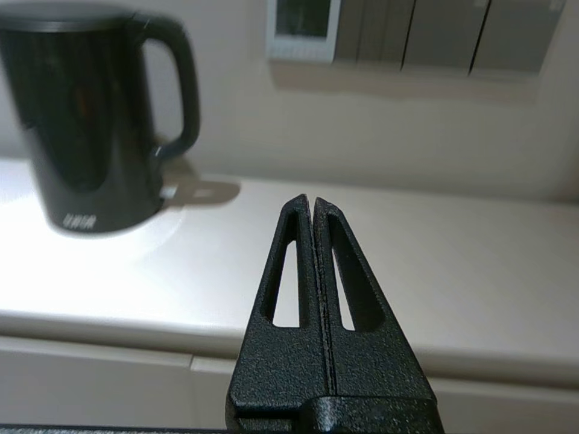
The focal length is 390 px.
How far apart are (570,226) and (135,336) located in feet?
1.796

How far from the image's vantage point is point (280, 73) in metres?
0.519

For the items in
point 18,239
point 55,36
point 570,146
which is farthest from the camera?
point 570,146

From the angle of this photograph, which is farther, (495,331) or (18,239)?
(18,239)

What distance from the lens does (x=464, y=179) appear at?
1.919ft

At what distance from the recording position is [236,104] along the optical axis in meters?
0.548

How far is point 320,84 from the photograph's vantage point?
0.524 meters

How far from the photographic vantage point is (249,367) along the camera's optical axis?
7.4 cm

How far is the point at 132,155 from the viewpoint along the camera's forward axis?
426 mm

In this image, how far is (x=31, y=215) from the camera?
1.556 ft

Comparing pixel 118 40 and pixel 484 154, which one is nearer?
pixel 118 40

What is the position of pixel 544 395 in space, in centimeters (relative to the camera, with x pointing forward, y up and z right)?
(36.4, -16.6, 23.6)

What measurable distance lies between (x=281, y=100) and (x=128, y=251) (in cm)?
28.1

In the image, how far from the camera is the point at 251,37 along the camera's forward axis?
0.497 metres

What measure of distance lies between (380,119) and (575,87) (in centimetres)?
24.0

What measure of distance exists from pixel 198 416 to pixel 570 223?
525 mm

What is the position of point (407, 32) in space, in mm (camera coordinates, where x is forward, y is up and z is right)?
(468, 218, 139)

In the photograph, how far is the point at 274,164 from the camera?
1.954 feet

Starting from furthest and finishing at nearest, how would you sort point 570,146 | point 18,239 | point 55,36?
1. point 570,146
2. point 18,239
3. point 55,36

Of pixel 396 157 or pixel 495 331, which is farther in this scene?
pixel 396 157

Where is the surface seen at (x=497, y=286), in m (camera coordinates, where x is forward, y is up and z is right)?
(0.421, -0.074, 0.222)

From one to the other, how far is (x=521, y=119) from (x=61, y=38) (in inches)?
21.39

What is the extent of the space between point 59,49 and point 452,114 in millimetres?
464
